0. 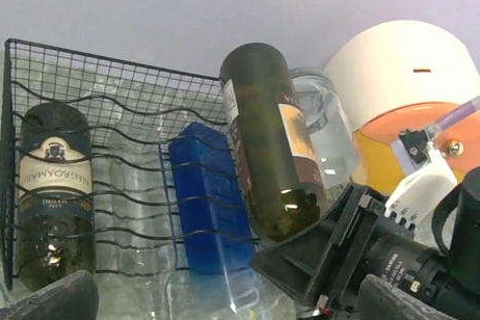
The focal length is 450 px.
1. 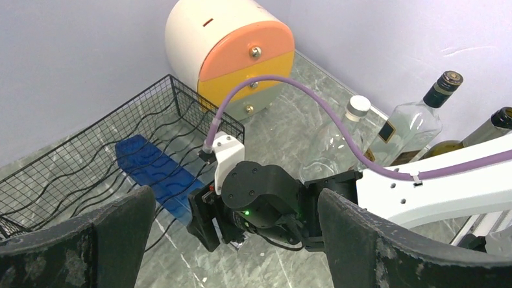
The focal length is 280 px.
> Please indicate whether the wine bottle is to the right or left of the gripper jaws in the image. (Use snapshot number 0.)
left
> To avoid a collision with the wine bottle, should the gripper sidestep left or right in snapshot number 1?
left
